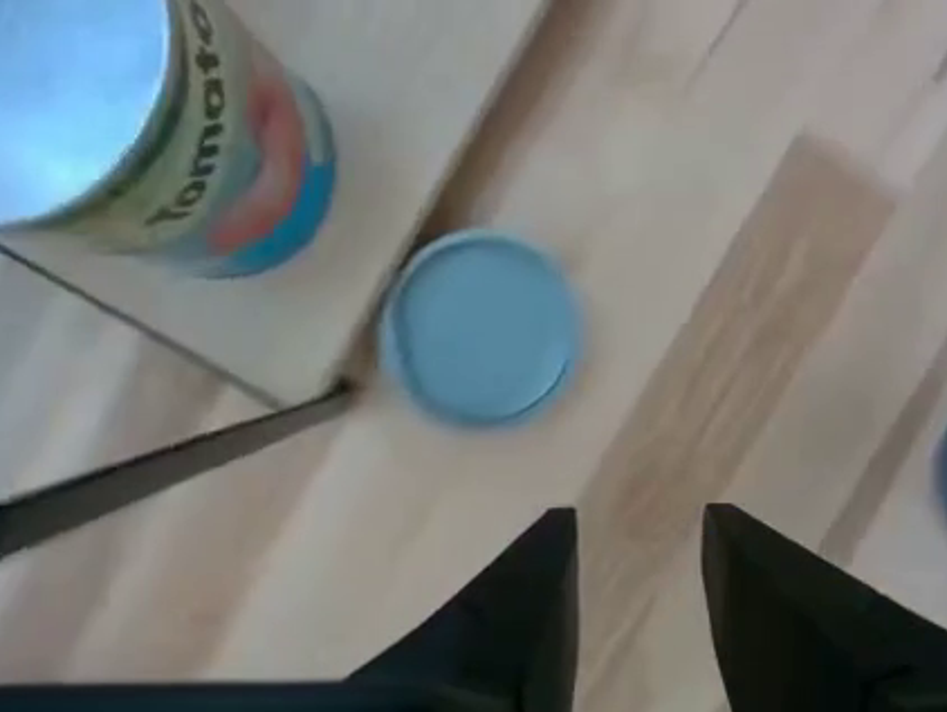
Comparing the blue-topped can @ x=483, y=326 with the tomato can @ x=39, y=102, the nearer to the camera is the tomato can.
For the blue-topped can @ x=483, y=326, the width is 7 cm.
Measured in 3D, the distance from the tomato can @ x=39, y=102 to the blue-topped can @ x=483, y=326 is 14 cm.
